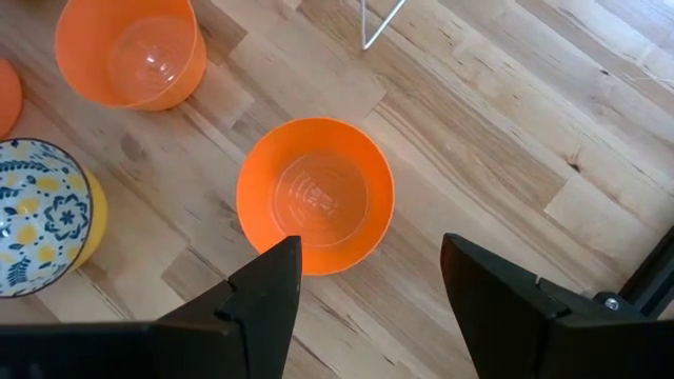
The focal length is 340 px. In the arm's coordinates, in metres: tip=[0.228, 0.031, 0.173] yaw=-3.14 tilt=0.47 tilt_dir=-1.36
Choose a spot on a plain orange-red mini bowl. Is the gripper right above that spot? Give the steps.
Plain orange-red mini bowl: pixel (314, 187)
Spot straight below the gripper: (379, 235)
Gap right in the picture ≈ -0.056 m
Gap up in the picture ≈ 0.039 m
Picture right, in the arm's axes = (cos(yaw), sin(yaw)) = (cos(-3.14), sin(-3.14)) = (-1.000, -0.002)
Picture up, in the arm's axes = (-sin(yaw), cos(yaw)) = (0.002, -1.000)
Move = gap right × picture right + gap up × picture up = -0.056 × (-1.000, -0.002) + 0.039 × (0.002, -1.000) = (0.056, -0.039) m
Target = tip + move = (0.228, 0.031) + (0.056, -0.039) = (0.284, -0.008) m
Length of the move = √(0.056² + (-0.039)²) = 0.068 m
Lined up (within 0.02 m)? 0.068 ≥ 0.02, so no
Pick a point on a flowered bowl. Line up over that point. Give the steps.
Flowered bowl: pixel (53, 226)
Spot straight below the gripper: (379, 235)
Gap right in the picture ≈ -0.292 m
Gap up in the picture ≈ 0.003 m
Picture right, in the arm's axes = (cos(yaw), sin(yaw)) = (cos(-3.14), sin(-3.14)) = (-1.000, -0.002)
Picture up, in the arm's axes = (-sin(yaw), cos(yaw)) = (0.002, -1.000)
Move = gap right × picture right + gap up × picture up = -0.292 × (-1.000, -0.002) + 0.003 × (0.002, -1.000) = (0.292, -0.002) m
Target = tip + move = (0.228, 0.031) + (0.292, -0.002) = (0.520, 0.029) m
Length of the move = √(0.292² + (-0.002)²) = 0.292 m
Lined up before moving (within 0.02 m)? 0.292 ≥ 0.02, so no
